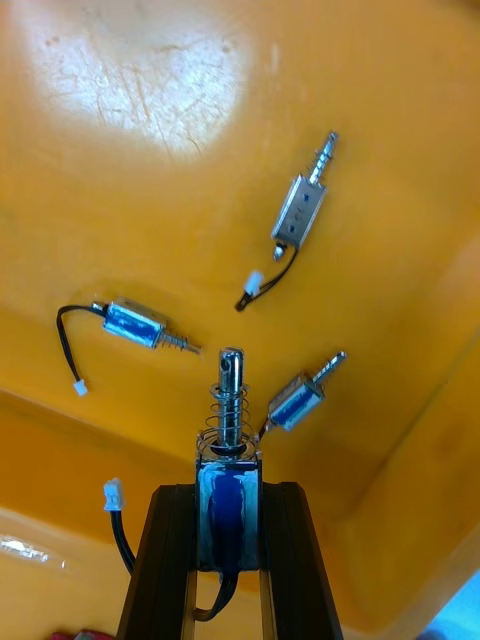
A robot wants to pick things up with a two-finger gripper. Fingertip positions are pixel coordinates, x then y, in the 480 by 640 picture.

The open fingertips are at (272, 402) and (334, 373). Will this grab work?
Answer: No

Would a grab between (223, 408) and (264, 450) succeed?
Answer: No

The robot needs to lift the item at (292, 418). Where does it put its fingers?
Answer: [[277, 368], [327, 407]]

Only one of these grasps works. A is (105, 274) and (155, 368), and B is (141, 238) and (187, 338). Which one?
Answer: A

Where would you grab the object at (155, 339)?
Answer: [[131, 352], [157, 292]]

